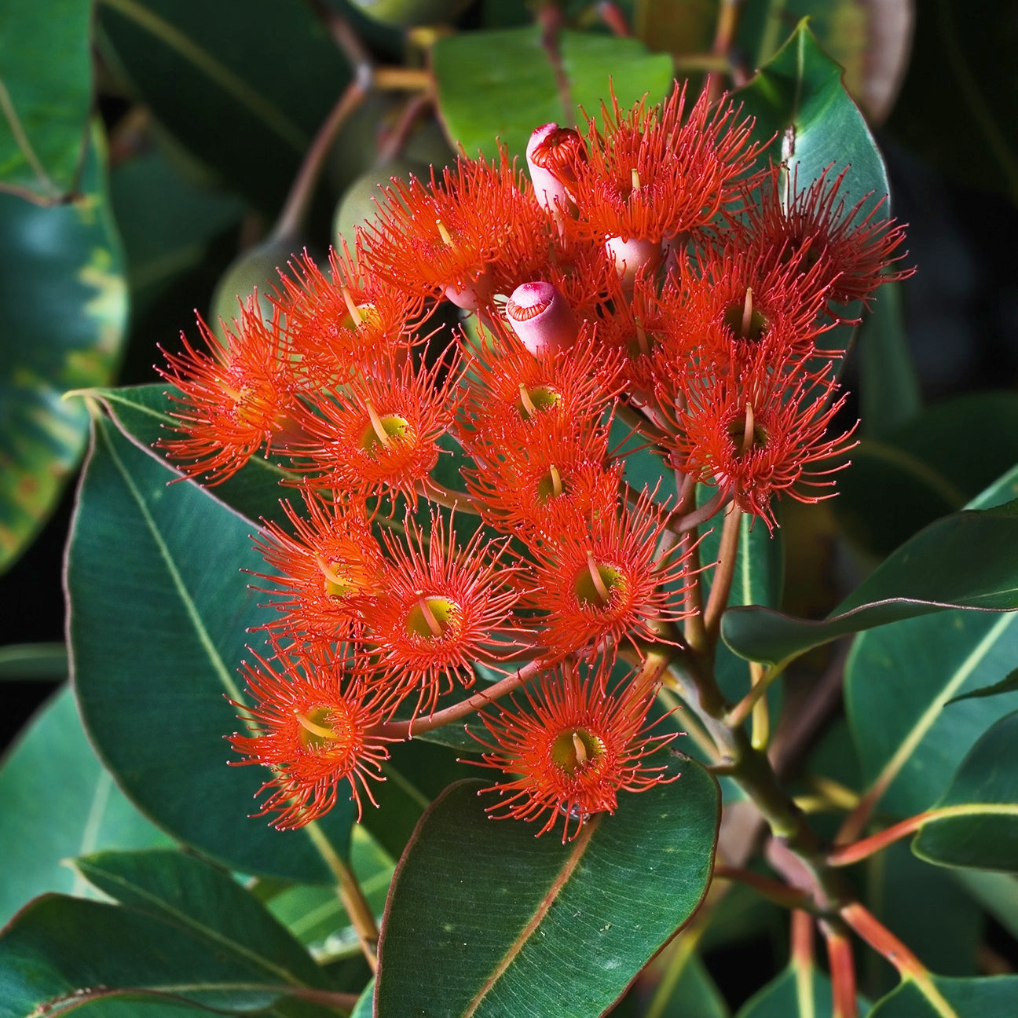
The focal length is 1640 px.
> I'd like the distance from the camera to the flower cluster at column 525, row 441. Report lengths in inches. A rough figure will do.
approx. 11 in
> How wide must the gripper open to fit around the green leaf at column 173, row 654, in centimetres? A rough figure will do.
approx. 4 cm
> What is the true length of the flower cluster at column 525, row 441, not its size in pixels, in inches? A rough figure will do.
approx. 6 in
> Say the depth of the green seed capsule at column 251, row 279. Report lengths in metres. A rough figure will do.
approx. 0.42 m
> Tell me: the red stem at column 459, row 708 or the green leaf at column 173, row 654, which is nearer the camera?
the red stem
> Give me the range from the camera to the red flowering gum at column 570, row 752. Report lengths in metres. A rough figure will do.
approx. 0.28 m
